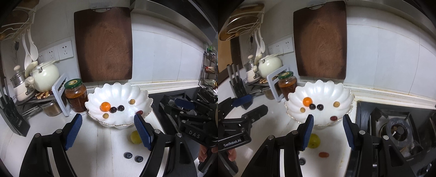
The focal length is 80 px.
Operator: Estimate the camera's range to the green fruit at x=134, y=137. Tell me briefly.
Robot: 221 mm or so.
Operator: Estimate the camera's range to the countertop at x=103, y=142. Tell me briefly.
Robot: 251 mm or so.
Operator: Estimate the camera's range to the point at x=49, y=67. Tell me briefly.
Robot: 295 mm or so.
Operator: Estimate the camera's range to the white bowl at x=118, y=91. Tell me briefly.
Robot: 460 mm or so.
